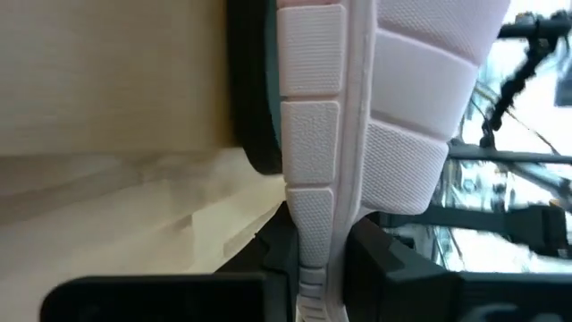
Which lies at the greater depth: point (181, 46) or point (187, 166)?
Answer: point (187, 166)
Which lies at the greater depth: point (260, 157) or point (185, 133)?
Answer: point (260, 157)
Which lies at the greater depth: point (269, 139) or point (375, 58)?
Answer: point (269, 139)
